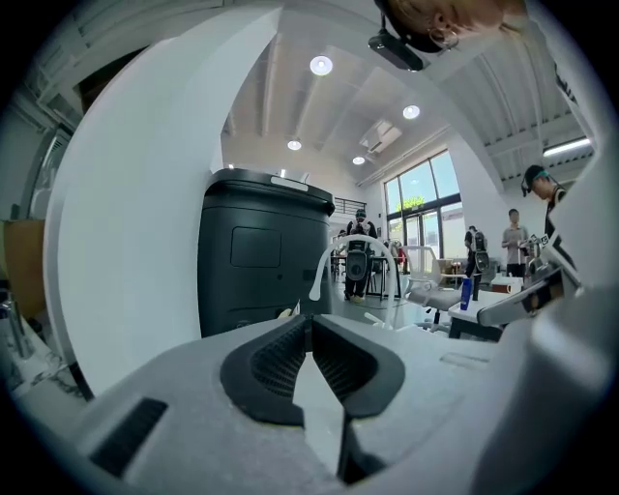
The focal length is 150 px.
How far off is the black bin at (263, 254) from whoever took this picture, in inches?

17.7 in

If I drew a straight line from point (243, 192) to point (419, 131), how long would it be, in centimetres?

614.4 cm

